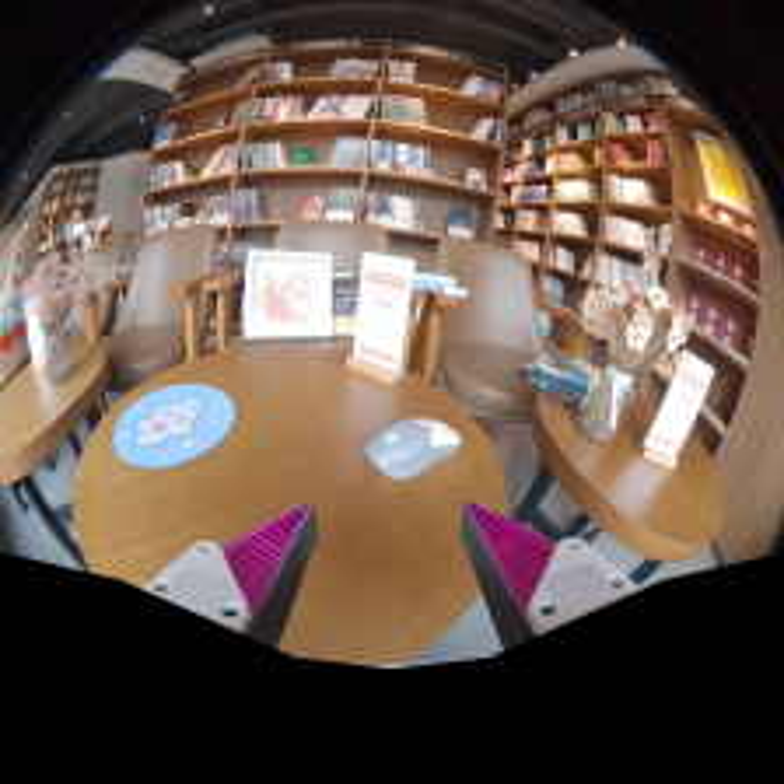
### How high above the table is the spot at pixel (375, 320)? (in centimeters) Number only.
9.9

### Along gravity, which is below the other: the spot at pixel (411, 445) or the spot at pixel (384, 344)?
spot at pixel (411, 445)

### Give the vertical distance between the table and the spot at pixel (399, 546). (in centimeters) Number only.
0.0

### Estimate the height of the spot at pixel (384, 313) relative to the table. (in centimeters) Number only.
11.5

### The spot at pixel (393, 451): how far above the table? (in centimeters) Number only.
2.5

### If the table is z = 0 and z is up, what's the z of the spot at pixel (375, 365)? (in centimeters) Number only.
1.8

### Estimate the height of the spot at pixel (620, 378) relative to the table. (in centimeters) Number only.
12.6

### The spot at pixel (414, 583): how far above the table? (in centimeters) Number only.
0.0

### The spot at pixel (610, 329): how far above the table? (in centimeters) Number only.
19.7

